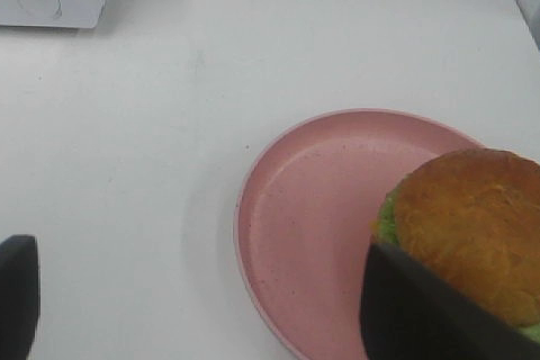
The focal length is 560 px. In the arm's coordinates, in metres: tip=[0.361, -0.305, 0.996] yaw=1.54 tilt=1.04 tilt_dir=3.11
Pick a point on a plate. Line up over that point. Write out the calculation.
Plate: pixel (317, 210)
Going straight down, the gripper lands: below the picture
Offset right in the picture: about 0.087 m
Offset up in the picture: about 0.154 m
Picture right, in the arm's axes = (cos(yaw), sin(yaw)) = (cos(1.54), sin(1.54)) = (0.031, 1.000)
Picture up, in the arm's axes = (-sin(yaw), cos(yaw)) = (-1.000, 0.031)
Move = offset right * picture right + offset up * picture up = 0.087 * (0.031, 1.000) + 0.154 * (-1.000, 0.031) = (-0.151, 0.092) m
Target = tip + move = (0.361, -0.305) + (-0.151, 0.092) = (0.210, -0.213) m
Length of the move = sqrt((-0.151)^2 + 0.092^2) = 0.177 m
Lined up before the move (within 0.02 m)? 0.177 >= 0.02, so no
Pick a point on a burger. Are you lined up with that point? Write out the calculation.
Burger: pixel (482, 236)
Going straight down, the gripper lands: below the picture
Offset right in the picture: about 0.139 m
Offset up in the picture: about 0.079 m
Picture right, in the arm's axes = (cos(yaw), sin(yaw)) = (cos(1.54), sin(1.54)) = (0.031, 1.000)
Picture up, in the arm's axes = (-sin(yaw), cos(yaw)) = (-1.000, 0.031)
Move = offset right * picture right + offset up * picture up = 0.139 * (0.031, 1.000) + 0.079 * (-1.000, 0.031) = (-0.075, 0.141) m
Target = tip + move = (0.361, -0.305) + (-0.075, 0.141) = (0.286, -0.164) m
Length of the move = sqrt((-0.075)^2 + 0.141^2) = 0.160 m
Lined up (within 0.02 m)? 0.160 >= 0.02, so no
